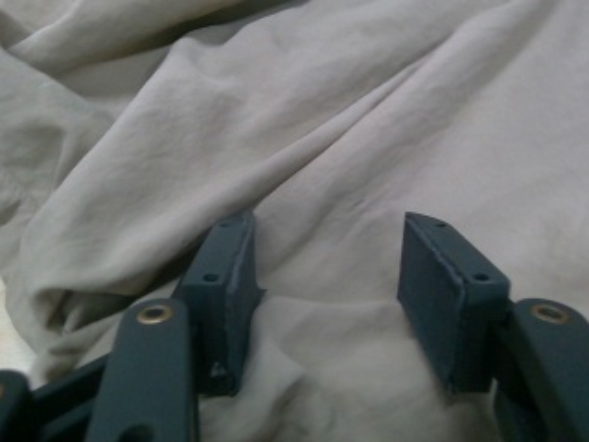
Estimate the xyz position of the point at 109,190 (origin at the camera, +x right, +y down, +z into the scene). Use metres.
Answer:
(-0.049, -0.008, 0.105)

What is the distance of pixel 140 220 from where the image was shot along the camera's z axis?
0.352 ft

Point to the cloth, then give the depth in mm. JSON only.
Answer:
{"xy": [416, 120], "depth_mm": 144}

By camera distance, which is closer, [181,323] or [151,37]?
[181,323]

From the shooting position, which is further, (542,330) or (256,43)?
(256,43)

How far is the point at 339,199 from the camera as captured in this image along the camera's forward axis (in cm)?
12.9

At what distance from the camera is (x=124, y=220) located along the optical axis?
0.343 feet

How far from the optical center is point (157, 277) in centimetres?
10.4

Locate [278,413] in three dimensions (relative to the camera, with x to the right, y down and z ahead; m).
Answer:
(-0.003, 0.042, 0.087)

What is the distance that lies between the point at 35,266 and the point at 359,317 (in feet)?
0.261

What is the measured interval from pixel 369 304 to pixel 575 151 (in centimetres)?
10.2

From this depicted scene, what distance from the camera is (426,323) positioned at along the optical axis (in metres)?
0.087

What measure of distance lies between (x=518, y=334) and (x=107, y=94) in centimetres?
15.8

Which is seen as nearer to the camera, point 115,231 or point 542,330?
point 542,330

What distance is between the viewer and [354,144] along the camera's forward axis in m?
0.134

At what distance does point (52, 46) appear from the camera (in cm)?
14.8

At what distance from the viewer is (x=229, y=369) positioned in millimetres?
75

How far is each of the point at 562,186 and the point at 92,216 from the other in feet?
0.477
